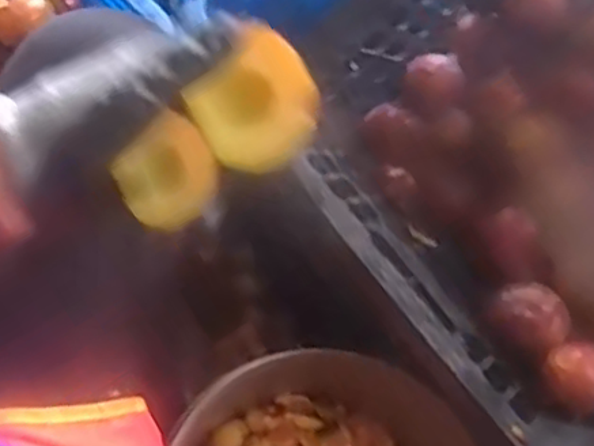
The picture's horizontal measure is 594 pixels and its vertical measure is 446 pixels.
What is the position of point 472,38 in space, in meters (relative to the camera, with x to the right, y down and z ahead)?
(0.146, -0.155, 0.701)

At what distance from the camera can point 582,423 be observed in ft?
1.93

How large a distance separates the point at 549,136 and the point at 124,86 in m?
0.43

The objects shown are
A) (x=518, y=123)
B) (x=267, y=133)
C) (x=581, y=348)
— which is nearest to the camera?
(x=267, y=133)

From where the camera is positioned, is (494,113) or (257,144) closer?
(257,144)

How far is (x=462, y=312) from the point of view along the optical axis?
63.3cm

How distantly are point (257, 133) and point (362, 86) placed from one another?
1.061 ft

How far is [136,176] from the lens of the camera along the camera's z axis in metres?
0.38

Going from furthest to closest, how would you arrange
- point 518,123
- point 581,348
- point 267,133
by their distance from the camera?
point 518,123 > point 581,348 > point 267,133

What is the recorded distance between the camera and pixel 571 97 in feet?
2.23

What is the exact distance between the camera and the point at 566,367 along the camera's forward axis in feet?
2.00

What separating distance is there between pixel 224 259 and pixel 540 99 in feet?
1.17

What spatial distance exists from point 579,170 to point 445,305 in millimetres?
147

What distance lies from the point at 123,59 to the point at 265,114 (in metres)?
0.07

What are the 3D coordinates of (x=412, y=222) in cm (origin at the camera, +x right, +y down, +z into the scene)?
(9.7, -0.1, 69.9)

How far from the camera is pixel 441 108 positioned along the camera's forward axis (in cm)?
71.9

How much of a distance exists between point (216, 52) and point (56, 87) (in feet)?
0.25

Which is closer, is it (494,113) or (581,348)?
(581,348)

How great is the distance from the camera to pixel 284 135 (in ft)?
1.30

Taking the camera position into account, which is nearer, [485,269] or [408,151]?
[485,269]

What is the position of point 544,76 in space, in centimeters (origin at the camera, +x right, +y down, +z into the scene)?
(20.1, -12.0, 68.8)

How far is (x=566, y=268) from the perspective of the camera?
0.64m

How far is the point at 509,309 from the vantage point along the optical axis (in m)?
0.62
